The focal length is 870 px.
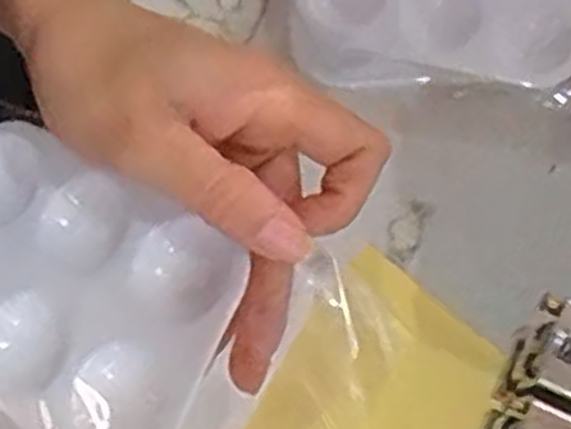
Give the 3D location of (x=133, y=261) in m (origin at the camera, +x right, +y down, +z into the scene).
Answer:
(-0.048, 0.015, 0.281)

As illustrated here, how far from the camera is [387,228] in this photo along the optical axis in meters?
0.359

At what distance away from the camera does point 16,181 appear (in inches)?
12.07

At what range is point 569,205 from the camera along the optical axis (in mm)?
359

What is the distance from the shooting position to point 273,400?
1.079 ft

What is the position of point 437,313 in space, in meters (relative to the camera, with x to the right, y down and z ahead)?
(0.061, 0.040, 0.349)

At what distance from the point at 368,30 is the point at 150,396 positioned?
0.182 metres

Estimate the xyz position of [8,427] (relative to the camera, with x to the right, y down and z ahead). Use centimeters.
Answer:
(-10.7, 8.2, 34.9)

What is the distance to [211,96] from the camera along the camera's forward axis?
9.96 inches

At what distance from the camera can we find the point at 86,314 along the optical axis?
0.928ft

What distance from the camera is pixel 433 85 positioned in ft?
1.199

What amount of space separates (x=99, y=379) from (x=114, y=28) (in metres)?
0.107

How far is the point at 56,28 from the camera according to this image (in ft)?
0.863

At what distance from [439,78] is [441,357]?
116 mm

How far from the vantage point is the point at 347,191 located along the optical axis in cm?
26.5

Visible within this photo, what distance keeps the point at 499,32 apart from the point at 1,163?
204 mm

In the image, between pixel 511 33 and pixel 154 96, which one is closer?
pixel 154 96

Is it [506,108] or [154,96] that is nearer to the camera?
[154,96]

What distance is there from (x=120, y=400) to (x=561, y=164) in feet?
0.673
